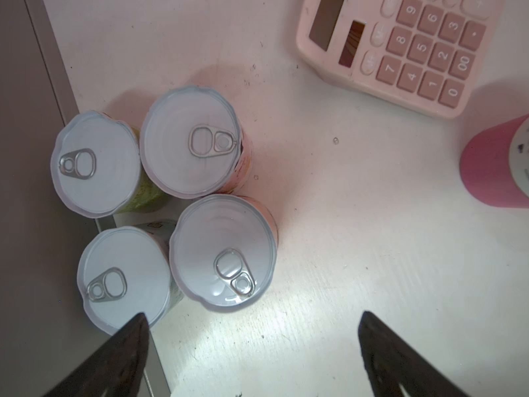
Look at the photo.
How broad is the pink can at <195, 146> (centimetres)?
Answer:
roughly 7.6cm
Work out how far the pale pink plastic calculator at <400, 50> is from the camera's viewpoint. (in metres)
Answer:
roughly 0.172m
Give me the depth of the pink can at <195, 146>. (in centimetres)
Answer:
roughly 15.7cm
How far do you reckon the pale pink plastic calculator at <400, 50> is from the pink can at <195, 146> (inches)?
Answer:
roughly 6.8in
